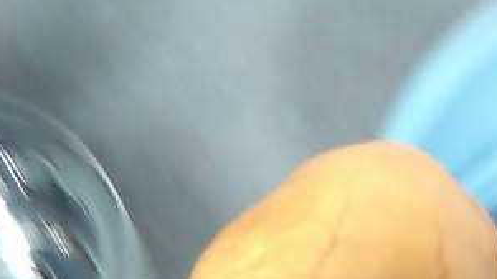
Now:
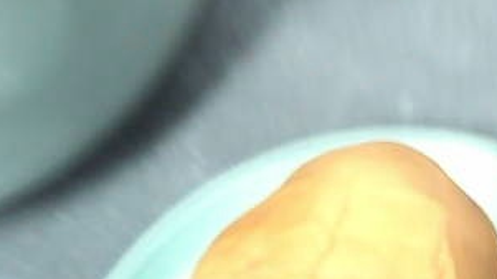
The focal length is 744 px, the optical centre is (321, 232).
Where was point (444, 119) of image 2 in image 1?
out of view
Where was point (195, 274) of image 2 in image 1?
moved
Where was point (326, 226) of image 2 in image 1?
moved
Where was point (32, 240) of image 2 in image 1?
out of view
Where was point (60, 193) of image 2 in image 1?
out of view
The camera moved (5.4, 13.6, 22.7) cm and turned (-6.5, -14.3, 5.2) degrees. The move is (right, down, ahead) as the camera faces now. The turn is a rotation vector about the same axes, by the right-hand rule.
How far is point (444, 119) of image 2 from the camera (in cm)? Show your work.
Match in image 1: out of view, so can't triangulate
Depth by eye ≈ 26.2 cm
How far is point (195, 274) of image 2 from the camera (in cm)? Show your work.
Match in image 1: it moved, so can't triangulate
Depth by eye ≈ 11.4 cm
